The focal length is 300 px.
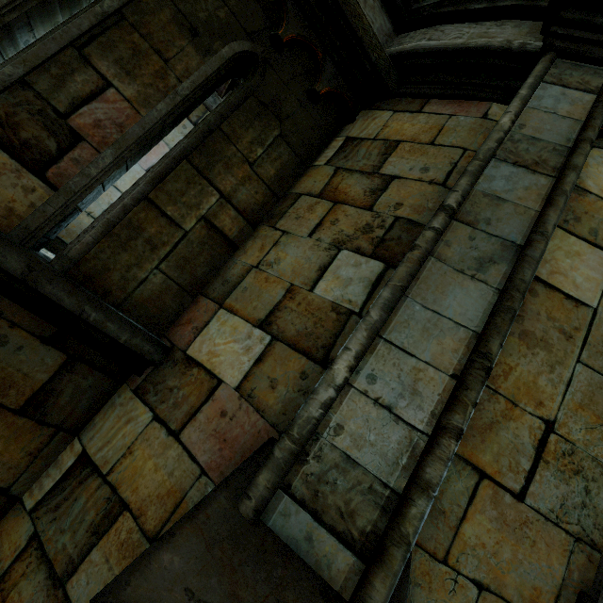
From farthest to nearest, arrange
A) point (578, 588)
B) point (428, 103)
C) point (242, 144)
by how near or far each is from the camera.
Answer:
point (428, 103), point (242, 144), point (578, 588)

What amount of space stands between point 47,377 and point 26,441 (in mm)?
430

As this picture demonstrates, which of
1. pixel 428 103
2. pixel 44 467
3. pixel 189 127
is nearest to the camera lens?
pixel 44 467

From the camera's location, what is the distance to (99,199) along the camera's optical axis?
5129mm

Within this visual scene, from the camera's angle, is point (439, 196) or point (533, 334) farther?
point (439, 196)

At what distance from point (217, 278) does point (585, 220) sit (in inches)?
112

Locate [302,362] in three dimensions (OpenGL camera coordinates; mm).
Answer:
(9, -400, -1984)

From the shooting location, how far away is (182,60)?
245cm

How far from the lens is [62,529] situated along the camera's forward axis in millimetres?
1820

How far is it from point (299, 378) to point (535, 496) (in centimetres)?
141

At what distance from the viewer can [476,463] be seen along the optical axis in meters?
1.65

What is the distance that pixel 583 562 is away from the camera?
1.51 metres

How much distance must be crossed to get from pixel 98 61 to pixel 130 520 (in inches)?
121

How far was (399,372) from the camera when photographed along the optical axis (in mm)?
1561

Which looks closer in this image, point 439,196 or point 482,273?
point 482,273

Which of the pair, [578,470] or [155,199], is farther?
[155,199]

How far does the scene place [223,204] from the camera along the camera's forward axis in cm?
269

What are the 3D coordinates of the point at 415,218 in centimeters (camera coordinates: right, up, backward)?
(88, 64, -231)

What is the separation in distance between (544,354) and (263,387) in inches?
69.2

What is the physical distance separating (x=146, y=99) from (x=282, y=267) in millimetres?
1664

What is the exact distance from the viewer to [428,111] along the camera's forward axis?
9.57 ft

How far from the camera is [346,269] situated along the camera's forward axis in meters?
2.26

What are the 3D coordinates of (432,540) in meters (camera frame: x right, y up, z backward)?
(0.67, -1.22, -1.54)
